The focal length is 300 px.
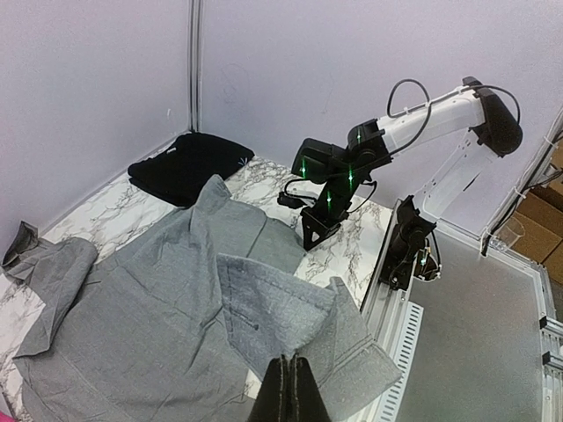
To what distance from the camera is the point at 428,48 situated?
0.546 meters

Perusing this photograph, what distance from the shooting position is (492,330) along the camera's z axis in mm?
531

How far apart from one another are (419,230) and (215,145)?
61.0 cm

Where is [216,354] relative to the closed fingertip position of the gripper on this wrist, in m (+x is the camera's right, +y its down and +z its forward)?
(-0.116, 0.173, 0.350)

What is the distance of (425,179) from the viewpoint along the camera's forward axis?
0.745 metres

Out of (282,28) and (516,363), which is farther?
(282,28)

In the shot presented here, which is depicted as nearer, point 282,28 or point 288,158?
point 282,28

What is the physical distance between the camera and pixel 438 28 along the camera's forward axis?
506 millimetres

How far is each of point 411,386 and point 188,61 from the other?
1.034m

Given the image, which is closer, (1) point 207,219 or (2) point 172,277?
(2) point 172,277

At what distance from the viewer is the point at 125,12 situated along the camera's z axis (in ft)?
1.739

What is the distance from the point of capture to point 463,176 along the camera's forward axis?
0.468 m

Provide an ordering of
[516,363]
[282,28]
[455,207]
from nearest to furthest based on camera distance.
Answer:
1. [516,363]
2. [282,28]
3. [455,207]

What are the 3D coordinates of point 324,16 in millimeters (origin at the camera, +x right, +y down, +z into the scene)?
(90, -488, 605)

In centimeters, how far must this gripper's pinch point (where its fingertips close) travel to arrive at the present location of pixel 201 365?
40.5

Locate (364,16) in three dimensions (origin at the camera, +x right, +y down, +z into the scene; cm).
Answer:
(18.0, -46.6, 56.6)

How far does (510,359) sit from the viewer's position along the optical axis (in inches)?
18.78

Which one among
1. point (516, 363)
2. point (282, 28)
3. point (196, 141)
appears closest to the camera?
point (516, 363)

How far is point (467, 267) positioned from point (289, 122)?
2.089ft

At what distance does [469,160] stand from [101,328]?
0.718m

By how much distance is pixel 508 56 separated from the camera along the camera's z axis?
0.463m

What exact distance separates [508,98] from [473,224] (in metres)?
0.378

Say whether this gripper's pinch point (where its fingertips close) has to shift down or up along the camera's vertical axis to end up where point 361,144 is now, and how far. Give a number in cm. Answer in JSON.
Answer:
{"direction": "up", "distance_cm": 17.0}

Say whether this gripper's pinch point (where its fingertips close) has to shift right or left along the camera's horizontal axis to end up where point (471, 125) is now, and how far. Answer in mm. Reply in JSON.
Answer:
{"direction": "right", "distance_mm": 291}

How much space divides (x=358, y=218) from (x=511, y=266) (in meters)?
0.496

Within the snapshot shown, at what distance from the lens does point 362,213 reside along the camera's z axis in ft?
2.470

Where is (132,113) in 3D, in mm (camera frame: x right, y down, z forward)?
(-431, -287, 718)
